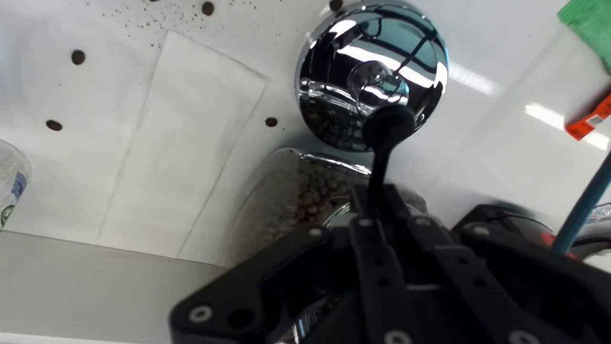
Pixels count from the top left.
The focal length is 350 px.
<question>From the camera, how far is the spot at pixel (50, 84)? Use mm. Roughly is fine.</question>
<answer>266 millimetres</answer>
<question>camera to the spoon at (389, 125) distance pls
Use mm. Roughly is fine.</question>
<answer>135 millimetres</answer>
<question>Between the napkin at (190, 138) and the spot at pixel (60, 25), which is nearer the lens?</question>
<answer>the spot at pixel (60, 25)</answer>
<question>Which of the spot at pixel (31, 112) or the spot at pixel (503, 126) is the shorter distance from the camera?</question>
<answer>the spot at pixel (31, 112)</answer>
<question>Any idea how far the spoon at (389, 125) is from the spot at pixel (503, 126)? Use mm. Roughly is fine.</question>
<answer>271 millimetres</answer>
